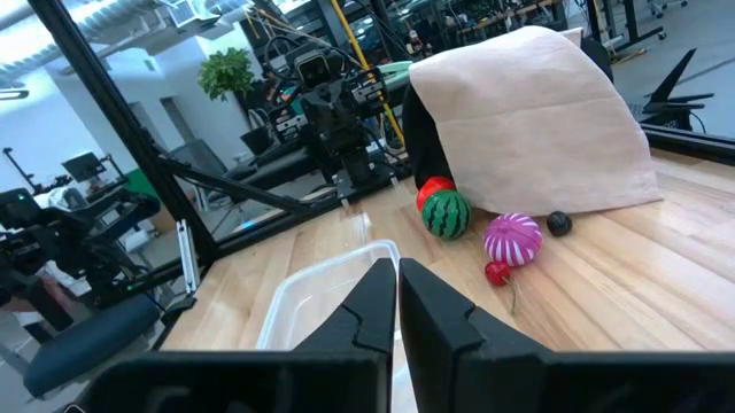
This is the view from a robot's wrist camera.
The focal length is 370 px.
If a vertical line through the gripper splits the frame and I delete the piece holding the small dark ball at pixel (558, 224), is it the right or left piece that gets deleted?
Right.
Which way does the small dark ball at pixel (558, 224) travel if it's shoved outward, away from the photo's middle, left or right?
Right.
